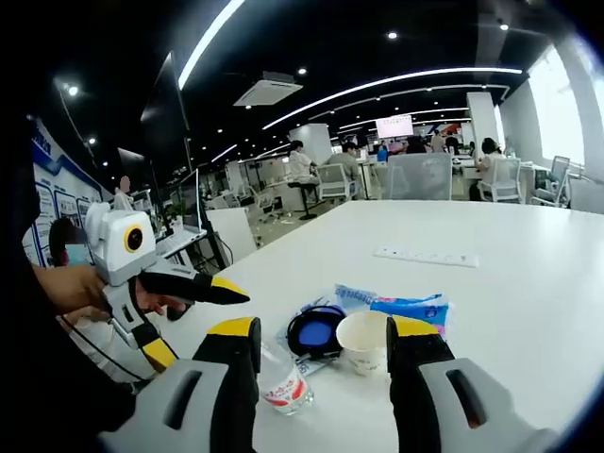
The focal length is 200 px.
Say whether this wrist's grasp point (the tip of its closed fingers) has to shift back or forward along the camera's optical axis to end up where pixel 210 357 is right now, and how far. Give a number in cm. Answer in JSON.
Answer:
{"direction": "back", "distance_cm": 7.2}

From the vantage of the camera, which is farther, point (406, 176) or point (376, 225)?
point (406, 176)

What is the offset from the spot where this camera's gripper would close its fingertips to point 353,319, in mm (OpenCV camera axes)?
(42, 73, 136)

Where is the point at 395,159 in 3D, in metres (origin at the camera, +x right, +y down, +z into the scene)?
(0.500, -0.450, 1.126)

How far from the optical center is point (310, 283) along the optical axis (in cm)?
51.0

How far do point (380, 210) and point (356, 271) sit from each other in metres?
0.547

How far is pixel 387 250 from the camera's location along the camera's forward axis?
1.899 feet

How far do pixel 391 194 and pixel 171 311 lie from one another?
49.80 inches

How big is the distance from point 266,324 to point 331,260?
0.290 meters

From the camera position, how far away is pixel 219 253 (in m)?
0.906

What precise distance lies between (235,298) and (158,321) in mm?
470

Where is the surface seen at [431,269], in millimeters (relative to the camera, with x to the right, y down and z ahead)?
(289, 97, 434)

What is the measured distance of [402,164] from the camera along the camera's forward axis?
109.4 cm

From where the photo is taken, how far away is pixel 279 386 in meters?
0.150

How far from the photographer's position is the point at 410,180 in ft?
3.509

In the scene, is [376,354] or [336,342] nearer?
[376,354]

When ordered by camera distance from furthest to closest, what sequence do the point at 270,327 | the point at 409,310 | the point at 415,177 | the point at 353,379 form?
the point at 415,177, the point at 270,327, the point at 409,310, the point at 353,379

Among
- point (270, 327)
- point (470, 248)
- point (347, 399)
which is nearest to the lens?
point (347, 399)

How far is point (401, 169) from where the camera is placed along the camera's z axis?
1104mm

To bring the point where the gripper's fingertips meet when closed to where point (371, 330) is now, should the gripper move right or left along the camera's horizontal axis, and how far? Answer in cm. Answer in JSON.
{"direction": "right", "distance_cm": 6.7}

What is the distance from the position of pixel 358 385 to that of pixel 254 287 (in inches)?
15.89

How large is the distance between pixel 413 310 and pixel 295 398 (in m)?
0.235

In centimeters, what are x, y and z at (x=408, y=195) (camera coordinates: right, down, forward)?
(54.9, -20.8, 109.0)

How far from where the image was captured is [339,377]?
0.789 feet

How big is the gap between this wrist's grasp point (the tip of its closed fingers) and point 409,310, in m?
0.240

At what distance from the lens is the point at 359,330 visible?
0.254 m

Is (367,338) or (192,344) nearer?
(367,338)
